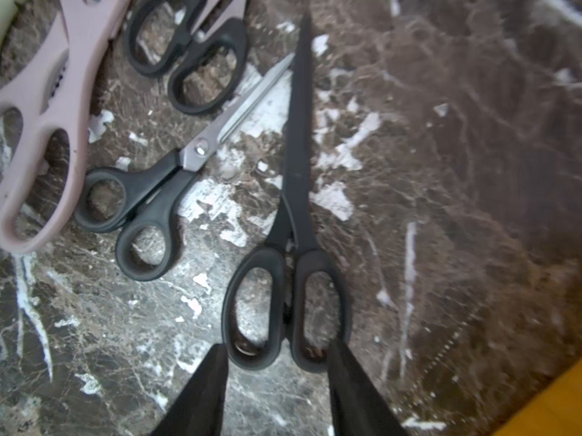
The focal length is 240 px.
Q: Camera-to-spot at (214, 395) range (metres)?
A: 0.08 meters
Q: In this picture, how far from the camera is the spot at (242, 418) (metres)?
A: 0.15 meters
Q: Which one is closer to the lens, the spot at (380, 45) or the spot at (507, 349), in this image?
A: The spot at (380, 45)
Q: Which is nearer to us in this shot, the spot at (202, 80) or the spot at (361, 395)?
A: The spot at (361, 395)
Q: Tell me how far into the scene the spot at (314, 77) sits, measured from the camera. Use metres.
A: 0.13 meters
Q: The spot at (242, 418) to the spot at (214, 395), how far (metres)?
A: 0.09 meters
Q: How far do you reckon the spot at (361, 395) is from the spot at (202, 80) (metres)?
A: 0.14 meters
